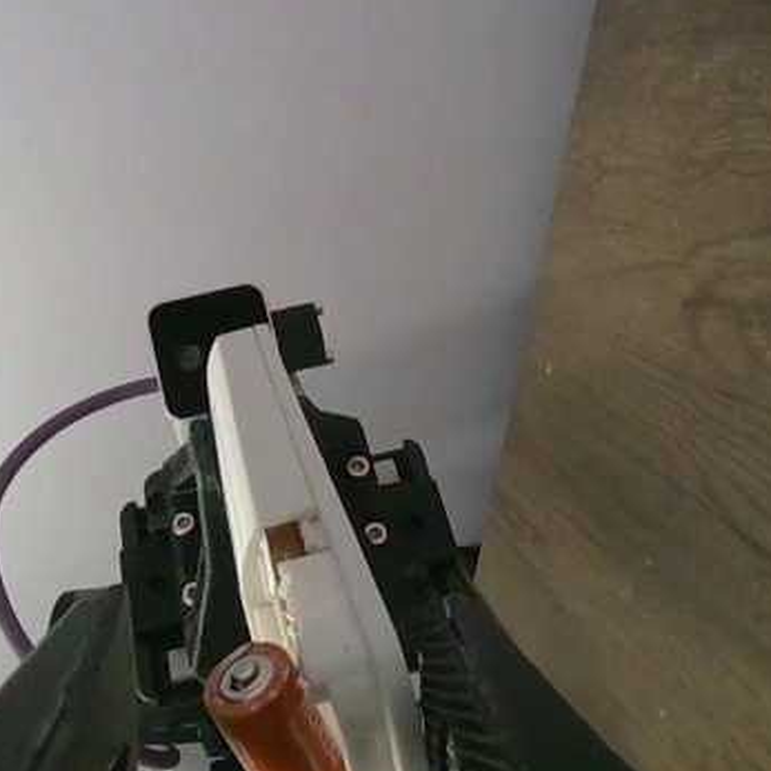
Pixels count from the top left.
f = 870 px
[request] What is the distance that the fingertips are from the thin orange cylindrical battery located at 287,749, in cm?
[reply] approx. 1.1 cm
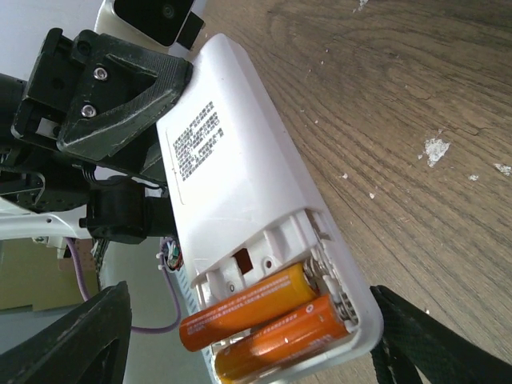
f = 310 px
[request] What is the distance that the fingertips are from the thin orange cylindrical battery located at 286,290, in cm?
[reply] approx. 2.1 cm
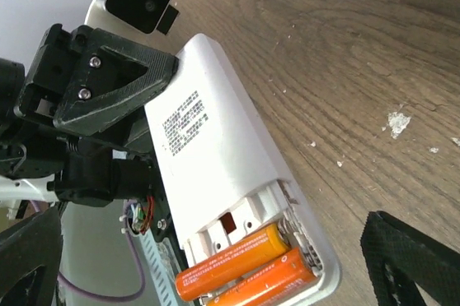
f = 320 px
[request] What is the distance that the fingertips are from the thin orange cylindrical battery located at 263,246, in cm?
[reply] approx. 1.7 cm
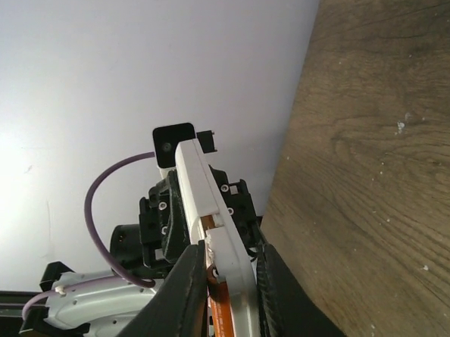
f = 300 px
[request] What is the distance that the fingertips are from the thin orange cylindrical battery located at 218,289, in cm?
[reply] approx. 1.3 cm
